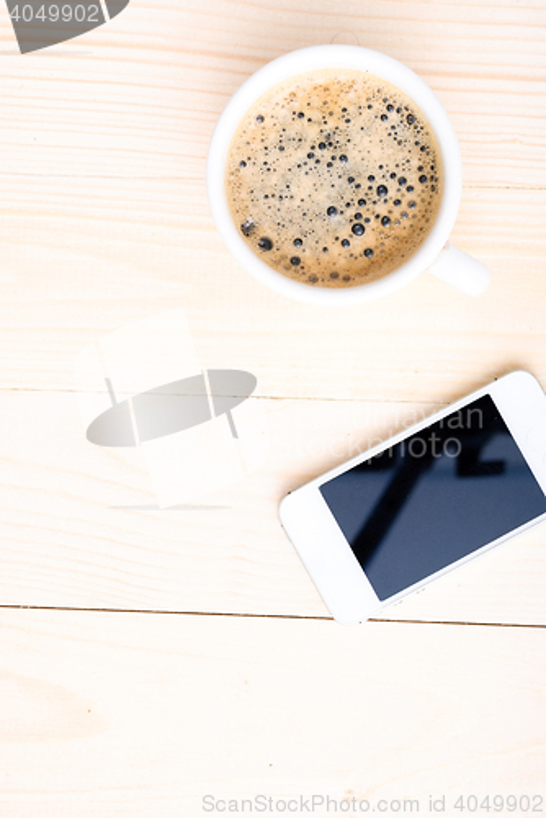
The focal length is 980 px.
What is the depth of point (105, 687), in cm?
44.3
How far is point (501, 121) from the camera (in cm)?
42.3
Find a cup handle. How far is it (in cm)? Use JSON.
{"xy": [461, 270], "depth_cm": 38.9}
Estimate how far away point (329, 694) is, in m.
0.443
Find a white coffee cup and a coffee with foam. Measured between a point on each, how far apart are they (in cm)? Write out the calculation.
White coffee cup: pixel (448, 203), depth ≈ 36.8 cm
Coffee with foam: pixel (334, 177), depth ≈ 39.0 cm
Offset across the image ≈ 4.4 cm
Depth offset = 39.0 − 36.8 = 2.2 cm
Distance = √(offset across the image² + depth offset²) = √(4.4² + 2.2²) = 4.9 cm
